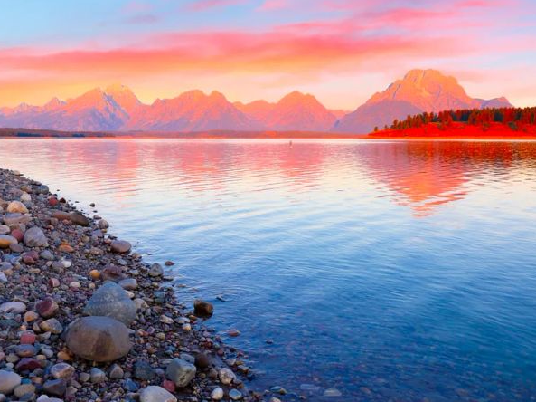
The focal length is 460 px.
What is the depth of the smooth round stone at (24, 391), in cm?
813.3
